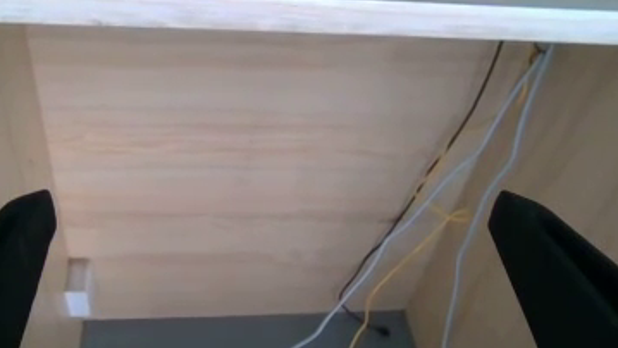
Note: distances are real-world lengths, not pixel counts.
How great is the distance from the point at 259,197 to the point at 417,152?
276 mm

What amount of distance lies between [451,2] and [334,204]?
78.1 cm

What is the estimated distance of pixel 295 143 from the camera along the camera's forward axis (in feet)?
3.118

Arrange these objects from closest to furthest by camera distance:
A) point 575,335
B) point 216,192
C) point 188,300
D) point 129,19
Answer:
point 575,335, point 129,19, point 216,192, point 188,300

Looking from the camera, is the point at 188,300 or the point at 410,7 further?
the point at 188,300

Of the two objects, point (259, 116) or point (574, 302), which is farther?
point (259, 116)

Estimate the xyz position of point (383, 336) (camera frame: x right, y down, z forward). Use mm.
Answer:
(157, 351, 1241)

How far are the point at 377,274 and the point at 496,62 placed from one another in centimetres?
48.3

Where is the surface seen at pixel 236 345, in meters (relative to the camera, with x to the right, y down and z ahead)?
(-0.147, 0.356, 1.165)

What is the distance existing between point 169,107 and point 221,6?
24.27 inches

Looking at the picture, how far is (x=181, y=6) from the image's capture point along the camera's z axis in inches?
10.16

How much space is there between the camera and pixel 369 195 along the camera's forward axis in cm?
106.1

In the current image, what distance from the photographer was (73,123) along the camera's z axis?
83.4 centimetres

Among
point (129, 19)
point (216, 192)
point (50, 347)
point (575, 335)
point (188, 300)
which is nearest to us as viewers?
point (575, 335)

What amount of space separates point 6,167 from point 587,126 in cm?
73.0

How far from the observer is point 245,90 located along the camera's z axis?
866 millimetres

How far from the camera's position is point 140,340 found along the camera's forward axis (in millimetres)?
1130

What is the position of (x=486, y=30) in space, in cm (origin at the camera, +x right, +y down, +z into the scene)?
(8.3, -6.7, 29.7)

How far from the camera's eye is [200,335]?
1.166 meters

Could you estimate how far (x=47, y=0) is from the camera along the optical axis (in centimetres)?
24.4

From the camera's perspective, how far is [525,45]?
89.3 centimetres

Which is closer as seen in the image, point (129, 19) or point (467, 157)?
point (129, 19)

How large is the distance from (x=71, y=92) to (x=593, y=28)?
0.682 m
